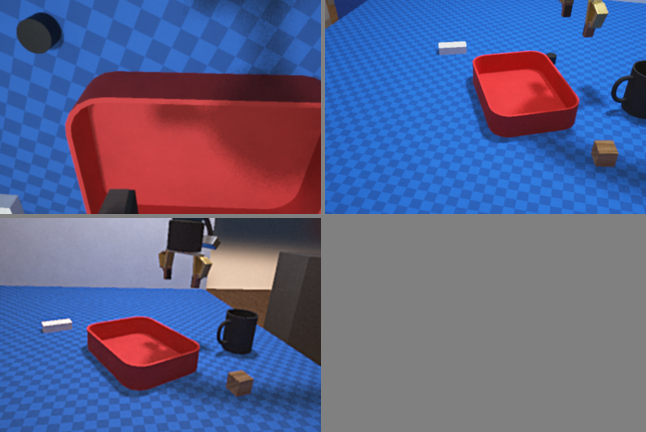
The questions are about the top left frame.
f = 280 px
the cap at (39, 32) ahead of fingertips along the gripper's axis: 14.1 cm.
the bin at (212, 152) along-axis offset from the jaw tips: 16.0 cm.
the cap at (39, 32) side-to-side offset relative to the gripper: 13.4 cm to the left.
